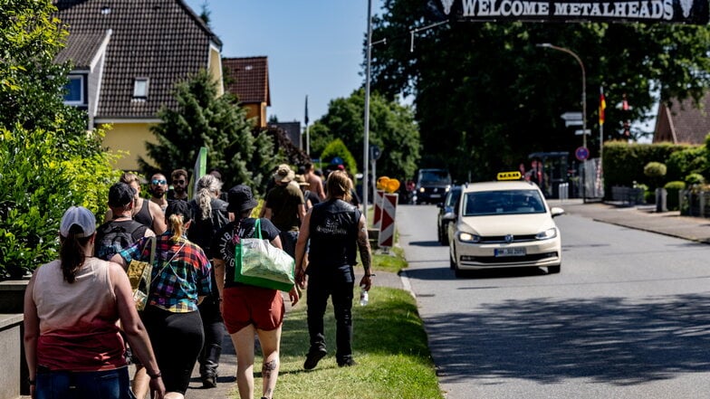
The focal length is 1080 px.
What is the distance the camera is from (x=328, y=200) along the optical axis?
928cm

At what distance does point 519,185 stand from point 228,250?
13.1 meters

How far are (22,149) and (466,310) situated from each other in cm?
688

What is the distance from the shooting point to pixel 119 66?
46156 mm

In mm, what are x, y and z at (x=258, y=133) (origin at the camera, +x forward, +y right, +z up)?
(34812, -3110, 2132)

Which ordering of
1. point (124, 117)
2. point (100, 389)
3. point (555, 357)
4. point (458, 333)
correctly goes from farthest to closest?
point (124, 117), point (458, 333), point (555, 357), point (100, 389)

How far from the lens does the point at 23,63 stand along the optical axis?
13.9m

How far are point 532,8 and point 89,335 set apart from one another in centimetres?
1365

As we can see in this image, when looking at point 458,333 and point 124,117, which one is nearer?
point 458,333

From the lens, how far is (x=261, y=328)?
7379 millimetres

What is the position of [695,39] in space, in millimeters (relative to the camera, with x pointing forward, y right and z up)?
(52094, 16408, 7734)

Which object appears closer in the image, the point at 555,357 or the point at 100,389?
the point at 100,389

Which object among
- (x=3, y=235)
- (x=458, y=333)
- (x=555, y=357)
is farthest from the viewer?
(x=458, y=333)

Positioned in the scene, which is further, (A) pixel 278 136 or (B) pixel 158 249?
(A) pixel 278 136

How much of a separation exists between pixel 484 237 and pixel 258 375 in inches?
380

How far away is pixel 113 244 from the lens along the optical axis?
22.7ft

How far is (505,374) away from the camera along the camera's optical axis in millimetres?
9508

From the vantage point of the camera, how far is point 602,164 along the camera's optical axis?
50.5m

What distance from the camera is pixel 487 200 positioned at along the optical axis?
65.4ft

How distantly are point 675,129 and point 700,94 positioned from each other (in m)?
26.6

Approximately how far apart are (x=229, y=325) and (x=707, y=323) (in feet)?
22.3

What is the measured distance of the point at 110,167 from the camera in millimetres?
14312

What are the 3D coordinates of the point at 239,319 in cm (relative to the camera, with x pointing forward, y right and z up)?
(736, -79, -82)
